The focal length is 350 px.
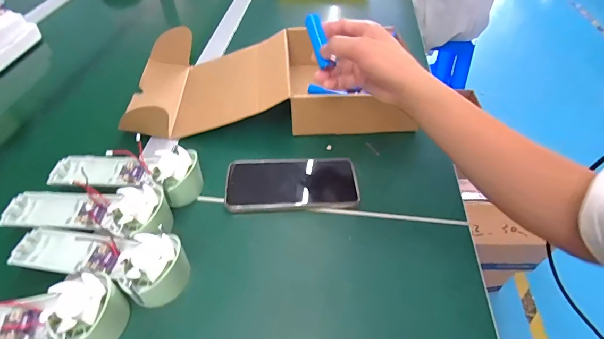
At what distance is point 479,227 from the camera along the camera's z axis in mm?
889

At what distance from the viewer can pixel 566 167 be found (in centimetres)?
34.6

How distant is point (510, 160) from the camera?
0.359 m

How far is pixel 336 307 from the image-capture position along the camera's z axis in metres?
0.434

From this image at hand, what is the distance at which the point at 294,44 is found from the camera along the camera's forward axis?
63.0cm

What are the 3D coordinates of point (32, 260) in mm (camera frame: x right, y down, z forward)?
(-269, 91, 356)

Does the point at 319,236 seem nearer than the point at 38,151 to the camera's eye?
Yes

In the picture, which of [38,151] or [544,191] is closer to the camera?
[544,191]

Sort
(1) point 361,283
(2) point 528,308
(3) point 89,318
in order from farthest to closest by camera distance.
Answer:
(2) point 528,308
(1) point 361,283
(3) point 89,318

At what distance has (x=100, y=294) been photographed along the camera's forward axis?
0.316 m

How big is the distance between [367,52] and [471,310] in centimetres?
31.3

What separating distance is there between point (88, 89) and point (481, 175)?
199.7 cm

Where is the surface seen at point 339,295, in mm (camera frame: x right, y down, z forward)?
(47, 157, 438)

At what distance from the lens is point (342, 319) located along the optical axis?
0.428 metres

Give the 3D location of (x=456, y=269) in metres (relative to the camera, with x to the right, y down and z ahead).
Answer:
(0.184, 0.119, 0.413)

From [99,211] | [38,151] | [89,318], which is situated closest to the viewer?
[89,318]

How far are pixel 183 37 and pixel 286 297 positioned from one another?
18.73 inches

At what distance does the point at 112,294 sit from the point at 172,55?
44.5 cm

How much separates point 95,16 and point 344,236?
1.898 m

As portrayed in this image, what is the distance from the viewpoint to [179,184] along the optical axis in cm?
41.8

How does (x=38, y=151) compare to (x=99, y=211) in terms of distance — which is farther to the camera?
(x=38, y=151)

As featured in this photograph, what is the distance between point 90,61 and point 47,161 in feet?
1.928

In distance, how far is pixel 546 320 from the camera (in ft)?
3.478
